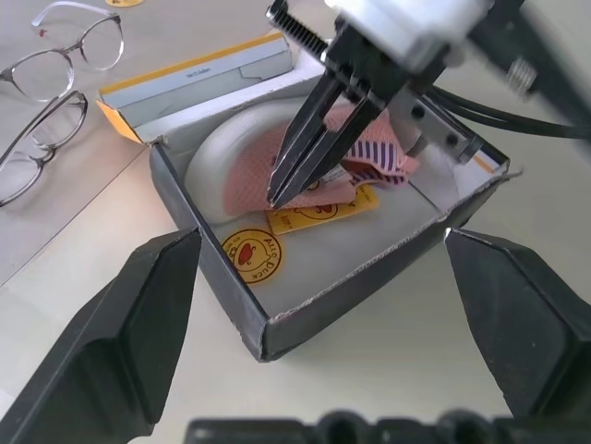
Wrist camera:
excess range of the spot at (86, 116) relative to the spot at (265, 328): 13 cm
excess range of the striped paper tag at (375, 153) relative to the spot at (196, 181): 4 cm
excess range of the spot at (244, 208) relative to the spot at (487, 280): 15 cm
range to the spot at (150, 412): 7 cm
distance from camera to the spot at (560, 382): 6 cm
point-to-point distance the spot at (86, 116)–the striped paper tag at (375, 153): 22 cm
